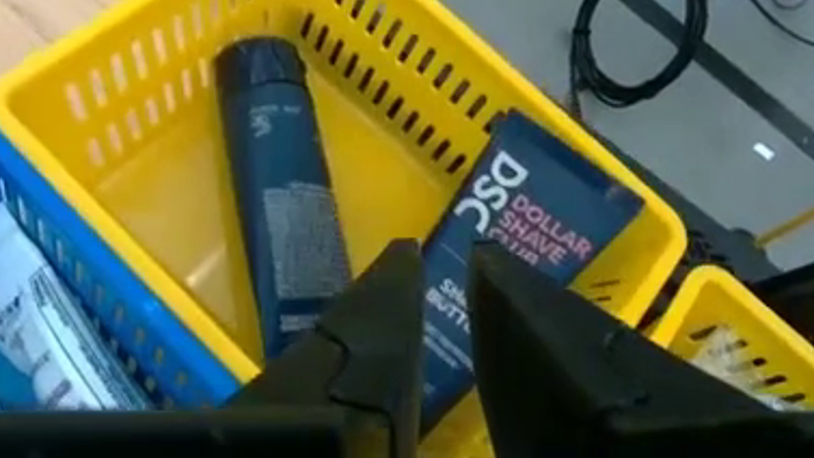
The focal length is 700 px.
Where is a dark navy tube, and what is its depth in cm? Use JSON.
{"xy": [288, 212], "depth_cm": 19.4}
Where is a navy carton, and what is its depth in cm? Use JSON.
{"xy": [560, 193], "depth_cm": 19.1}
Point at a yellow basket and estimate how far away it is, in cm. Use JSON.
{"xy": [145, 46], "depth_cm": 18.9}
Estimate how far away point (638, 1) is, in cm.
145.9
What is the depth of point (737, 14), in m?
1.55
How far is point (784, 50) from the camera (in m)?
1.54
